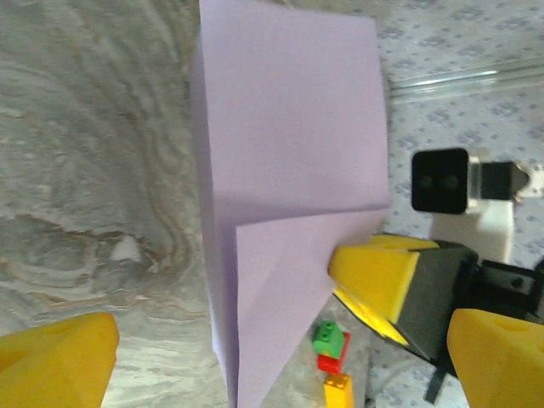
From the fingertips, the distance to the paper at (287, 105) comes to 4 in.
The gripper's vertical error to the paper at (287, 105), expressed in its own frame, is 2 in up.
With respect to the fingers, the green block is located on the right.
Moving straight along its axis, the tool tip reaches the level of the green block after 10 in.
